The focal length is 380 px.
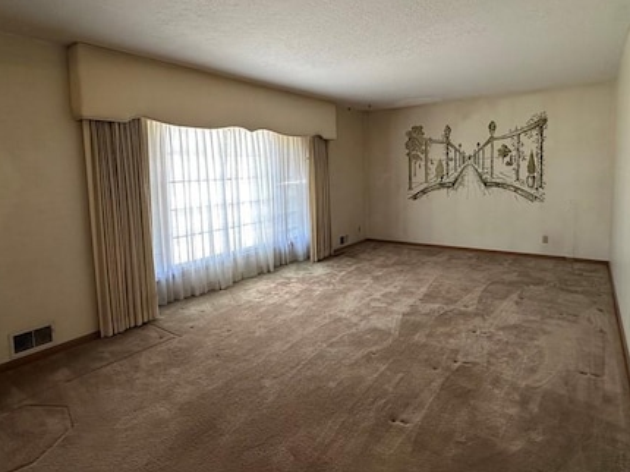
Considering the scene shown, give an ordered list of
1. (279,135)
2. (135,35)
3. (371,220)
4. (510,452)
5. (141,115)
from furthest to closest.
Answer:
(371,220) → (279,135) → (141,115) → (135,35) → (510,452)

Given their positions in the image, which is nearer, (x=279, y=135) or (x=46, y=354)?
(x=46, y=354)

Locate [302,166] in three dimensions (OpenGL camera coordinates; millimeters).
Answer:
(-181, 1005, -5244)

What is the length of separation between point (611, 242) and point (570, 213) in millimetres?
711

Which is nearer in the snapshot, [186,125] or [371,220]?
[186,125]

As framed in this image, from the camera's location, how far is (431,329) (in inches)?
124

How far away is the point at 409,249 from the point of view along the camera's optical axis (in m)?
5.94

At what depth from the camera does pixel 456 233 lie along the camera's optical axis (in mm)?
5823

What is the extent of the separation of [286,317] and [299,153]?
2535 mm

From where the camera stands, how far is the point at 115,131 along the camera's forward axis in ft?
9.93

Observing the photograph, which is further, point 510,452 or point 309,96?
point 309,96

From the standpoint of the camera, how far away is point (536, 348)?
2783 mm

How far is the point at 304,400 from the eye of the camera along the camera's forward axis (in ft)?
7.44

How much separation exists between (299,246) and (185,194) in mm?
2014

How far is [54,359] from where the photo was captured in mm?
2809

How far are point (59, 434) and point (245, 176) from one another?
299 centimetres

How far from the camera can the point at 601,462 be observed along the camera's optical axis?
1.77 m

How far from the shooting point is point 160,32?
8.03ft

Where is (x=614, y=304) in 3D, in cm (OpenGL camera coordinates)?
(270, -59, -352)

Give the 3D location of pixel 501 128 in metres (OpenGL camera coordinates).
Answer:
(2.59, 1.52, -5.15)

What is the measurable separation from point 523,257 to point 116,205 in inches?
198

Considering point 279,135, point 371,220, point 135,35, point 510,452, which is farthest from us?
point 371,220

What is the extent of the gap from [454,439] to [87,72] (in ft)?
10.9
